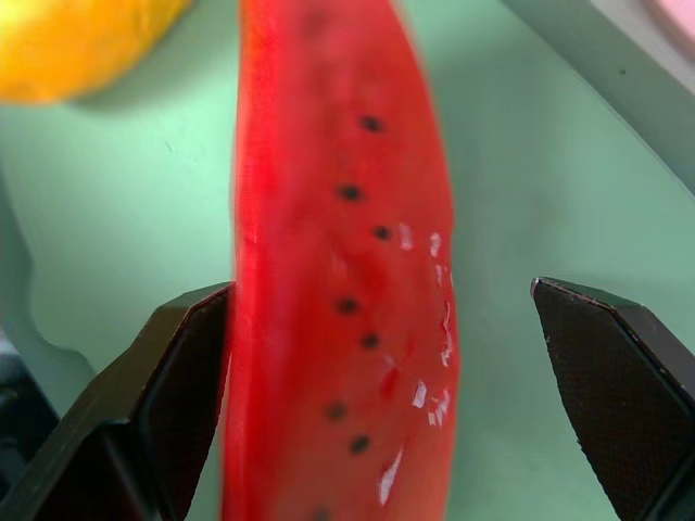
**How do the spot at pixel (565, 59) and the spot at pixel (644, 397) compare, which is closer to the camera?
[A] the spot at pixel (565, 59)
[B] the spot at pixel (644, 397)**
[B]

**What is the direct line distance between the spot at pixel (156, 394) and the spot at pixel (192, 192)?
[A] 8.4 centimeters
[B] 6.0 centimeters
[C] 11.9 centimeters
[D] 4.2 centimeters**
[A]

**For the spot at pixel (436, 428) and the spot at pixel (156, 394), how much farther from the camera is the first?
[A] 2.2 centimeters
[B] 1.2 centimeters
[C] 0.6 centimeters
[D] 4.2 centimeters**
[A]

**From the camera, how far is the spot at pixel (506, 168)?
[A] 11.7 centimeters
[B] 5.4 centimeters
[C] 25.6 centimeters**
[A]

